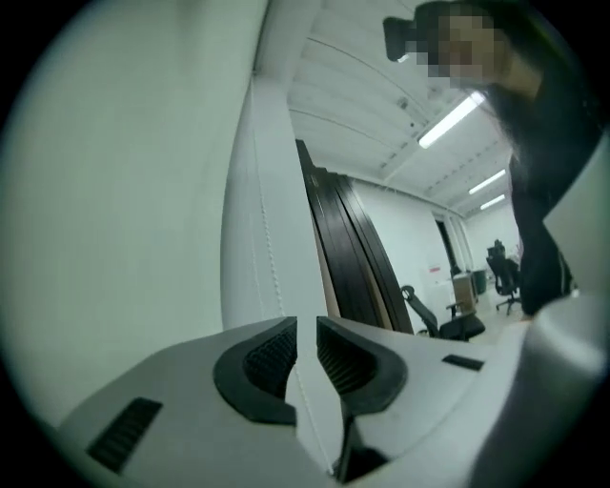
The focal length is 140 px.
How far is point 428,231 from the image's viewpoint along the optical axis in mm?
2666

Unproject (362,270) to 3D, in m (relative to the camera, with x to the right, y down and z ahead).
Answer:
(0.235, 0.107, 0.577)

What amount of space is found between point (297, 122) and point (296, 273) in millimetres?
1716

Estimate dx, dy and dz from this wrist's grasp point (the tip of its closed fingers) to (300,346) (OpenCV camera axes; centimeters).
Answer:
(-2.0, 14.7, 13.7)

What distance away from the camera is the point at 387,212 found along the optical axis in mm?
2264

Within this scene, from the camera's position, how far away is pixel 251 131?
15.22 inches

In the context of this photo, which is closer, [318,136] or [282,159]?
[282,159]

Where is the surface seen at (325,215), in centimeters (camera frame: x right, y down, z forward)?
(6.0, -9.4, 45.7)

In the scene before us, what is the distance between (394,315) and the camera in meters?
0.567

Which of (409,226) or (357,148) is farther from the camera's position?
(409,226)

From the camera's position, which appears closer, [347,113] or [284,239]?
[284,239]

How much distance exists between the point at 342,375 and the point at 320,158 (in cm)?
220.4

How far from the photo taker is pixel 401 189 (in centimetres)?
256.2

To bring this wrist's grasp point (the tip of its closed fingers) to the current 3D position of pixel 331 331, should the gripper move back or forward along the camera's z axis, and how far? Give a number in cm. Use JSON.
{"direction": "back", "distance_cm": 2.6}

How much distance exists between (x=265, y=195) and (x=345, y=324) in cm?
32.1

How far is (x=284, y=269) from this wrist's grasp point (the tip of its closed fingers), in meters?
0.186

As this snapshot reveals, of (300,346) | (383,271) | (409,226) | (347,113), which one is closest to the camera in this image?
(300,346)

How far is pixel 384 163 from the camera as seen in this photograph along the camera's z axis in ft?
6.715

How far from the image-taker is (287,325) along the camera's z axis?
0.090 m

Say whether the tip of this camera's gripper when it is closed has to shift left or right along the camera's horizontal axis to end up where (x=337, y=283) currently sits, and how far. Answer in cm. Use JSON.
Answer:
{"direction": "right", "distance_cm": 8.1}

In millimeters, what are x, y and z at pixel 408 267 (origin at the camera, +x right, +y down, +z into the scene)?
(1607, 358, 1988)

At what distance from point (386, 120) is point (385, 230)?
5.029 ft

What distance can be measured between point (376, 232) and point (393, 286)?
28.3 centimetres

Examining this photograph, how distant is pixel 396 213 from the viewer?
236.8 cm

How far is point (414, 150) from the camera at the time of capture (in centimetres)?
158.0

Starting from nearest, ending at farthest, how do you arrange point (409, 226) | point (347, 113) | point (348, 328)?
point (348, 328)
point (347, 113)
point (409, 226)

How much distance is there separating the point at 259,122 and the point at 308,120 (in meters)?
1.275
